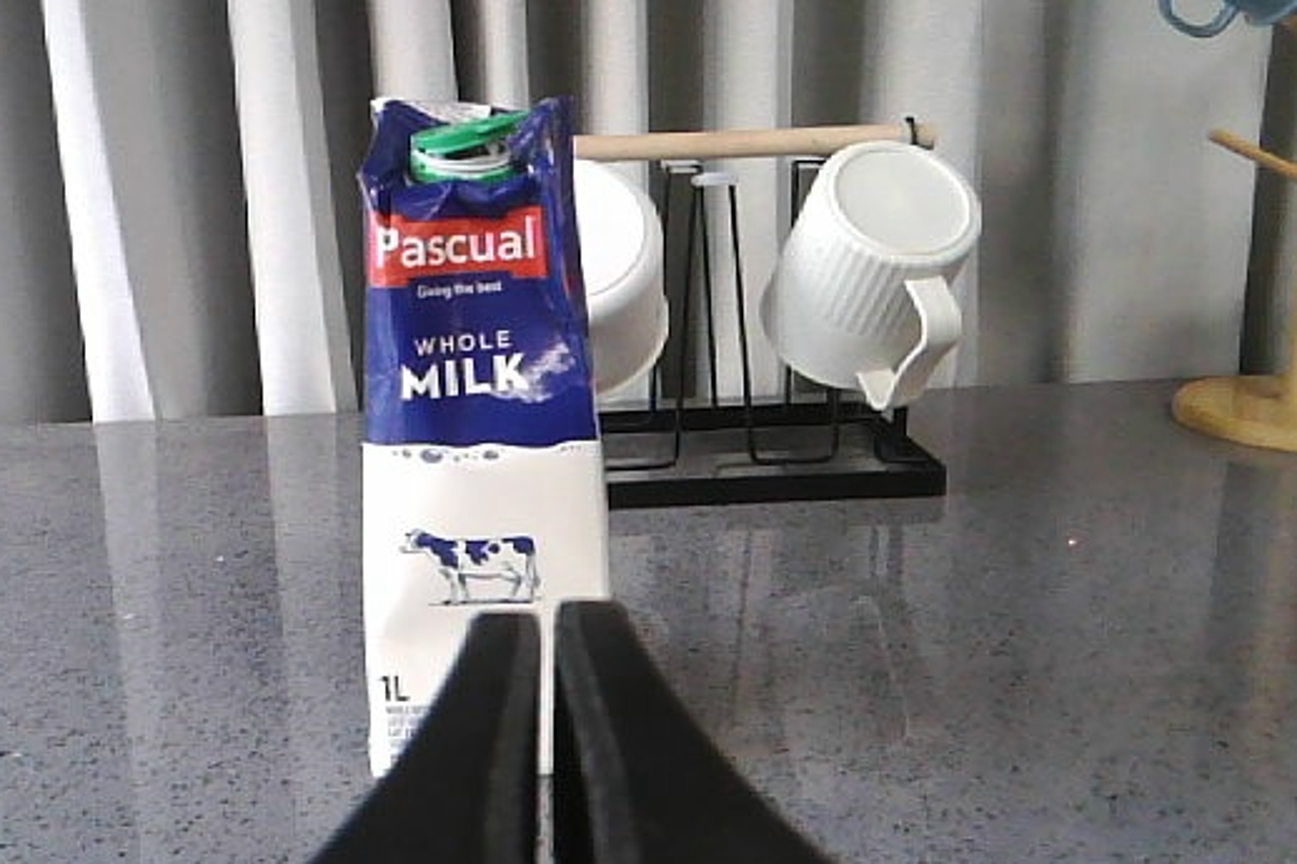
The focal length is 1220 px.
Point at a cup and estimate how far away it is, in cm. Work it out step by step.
Position in the image: (860, 309)
Edges: (827, 383), (936, 155)
Size in the image = √((936 − 827)² + (383 − 155)²) = 253 px
Real size ≈ 11.7 cm
Distance = focal length × real size ÷ size in the image = 1220 × 11.7 ÷ 253 = 56.4 cm
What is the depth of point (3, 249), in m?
0.76
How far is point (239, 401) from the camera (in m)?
0.80
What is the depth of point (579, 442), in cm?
34.1
